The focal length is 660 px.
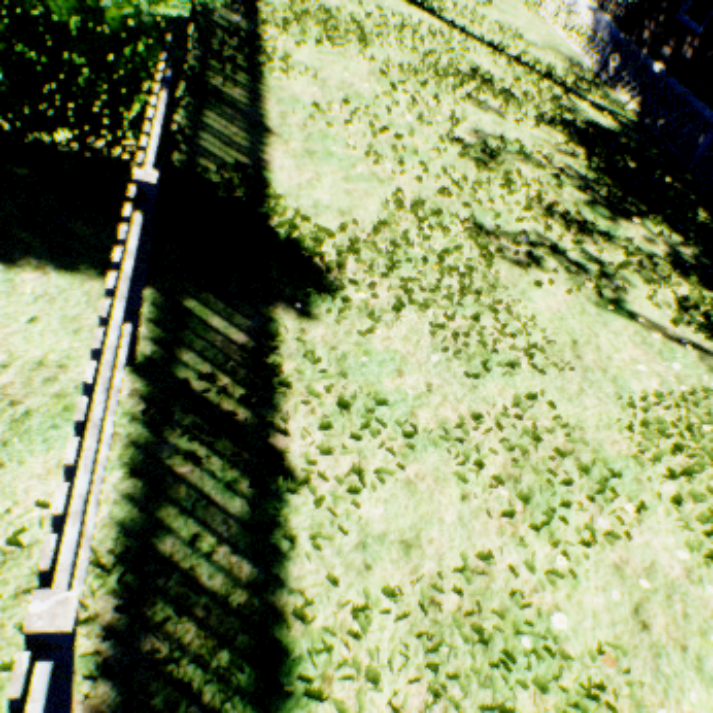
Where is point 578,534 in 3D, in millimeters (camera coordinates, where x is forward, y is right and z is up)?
(4598, 1621, -1298)

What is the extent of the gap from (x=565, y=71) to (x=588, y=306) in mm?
10486

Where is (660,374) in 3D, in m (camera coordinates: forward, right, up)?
(6.59, 3.19, -0.19)

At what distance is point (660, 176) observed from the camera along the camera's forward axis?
1159 centimetres

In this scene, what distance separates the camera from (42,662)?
201cm

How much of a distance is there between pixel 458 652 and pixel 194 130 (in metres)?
5.98

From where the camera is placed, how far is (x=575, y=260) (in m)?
7.77

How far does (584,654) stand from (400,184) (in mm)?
5757

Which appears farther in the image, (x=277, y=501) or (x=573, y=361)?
(x=573, y=361)

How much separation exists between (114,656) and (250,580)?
755 mm

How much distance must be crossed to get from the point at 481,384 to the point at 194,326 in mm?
2367

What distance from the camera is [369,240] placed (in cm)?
675

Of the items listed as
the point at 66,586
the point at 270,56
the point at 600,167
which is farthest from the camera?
the point at 600,167

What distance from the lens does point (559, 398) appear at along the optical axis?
5.75 metres

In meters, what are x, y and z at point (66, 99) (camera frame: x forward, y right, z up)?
(5.29, -2.14, 1.91)

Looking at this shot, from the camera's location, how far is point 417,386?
531 centimetres

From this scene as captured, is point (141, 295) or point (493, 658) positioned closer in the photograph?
point (493, 658)

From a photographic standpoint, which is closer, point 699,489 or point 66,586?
point 66,586

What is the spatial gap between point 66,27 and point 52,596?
4.46 metres

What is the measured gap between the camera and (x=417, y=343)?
18.9 ft

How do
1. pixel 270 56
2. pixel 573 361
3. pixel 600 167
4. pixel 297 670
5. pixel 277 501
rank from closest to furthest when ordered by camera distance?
pixel 297 670, pixel 277 501, pixel 573 361, pixel 270 56, pixel 600 167

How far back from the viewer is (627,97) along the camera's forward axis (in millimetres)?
14939

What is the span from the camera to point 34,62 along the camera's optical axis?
17.0 ft
